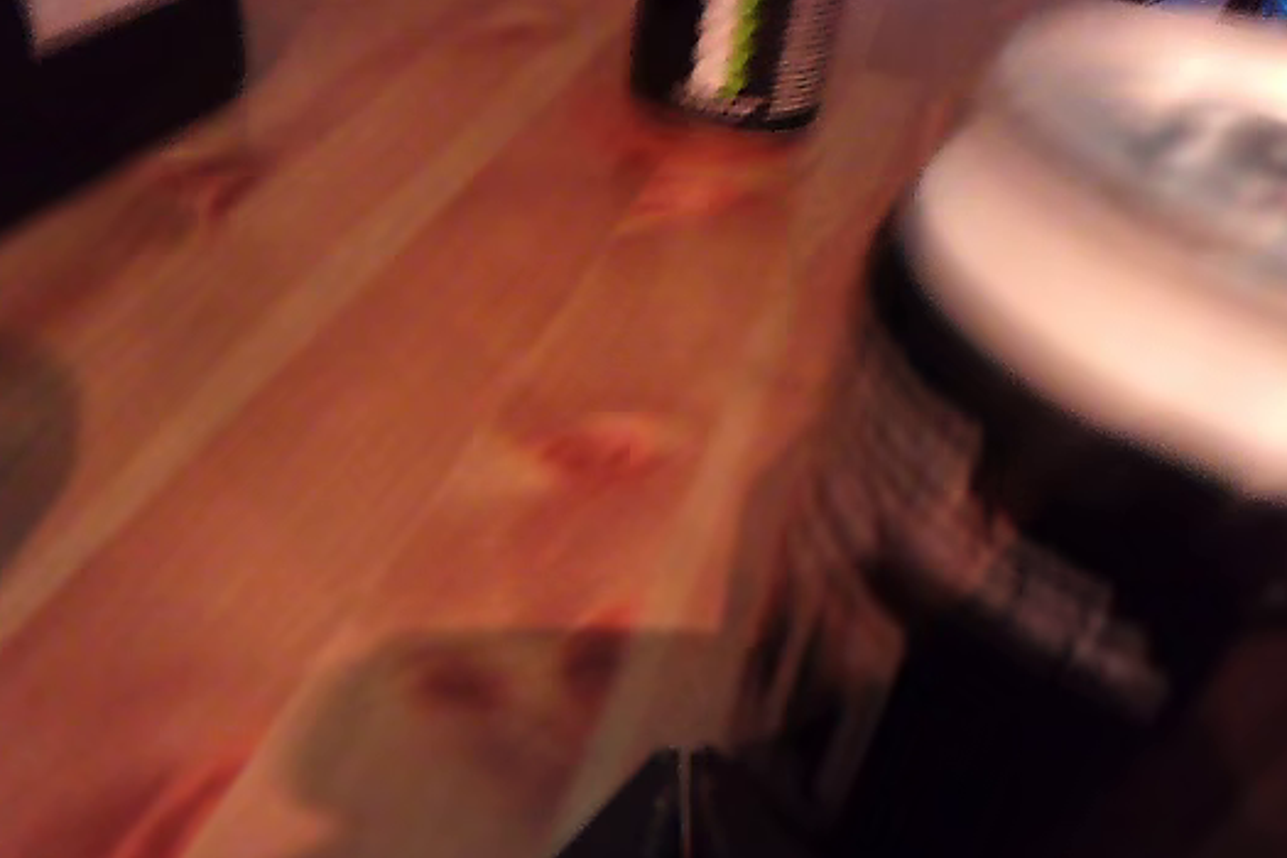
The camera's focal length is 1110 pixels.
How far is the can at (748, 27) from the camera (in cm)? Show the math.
Physical span: about 6.2 cm
Opposite edges: (635, 13), (834, 39)
Apparent span = sqrt((834 - 635)^2 + (39 - 13)^2) = 201 px
Depth = focal length * physical span / apparent span = 1110 * 6.2 / 201 = 34.2 cm
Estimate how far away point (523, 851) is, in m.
0.16
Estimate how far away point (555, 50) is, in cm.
40.5
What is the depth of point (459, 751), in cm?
17.2
